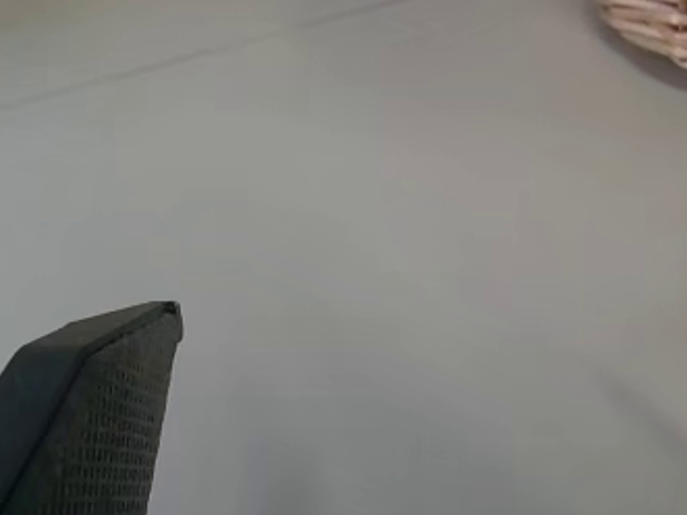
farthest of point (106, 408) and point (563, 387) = point (563, 387)
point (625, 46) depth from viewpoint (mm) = 284
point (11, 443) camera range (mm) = 66
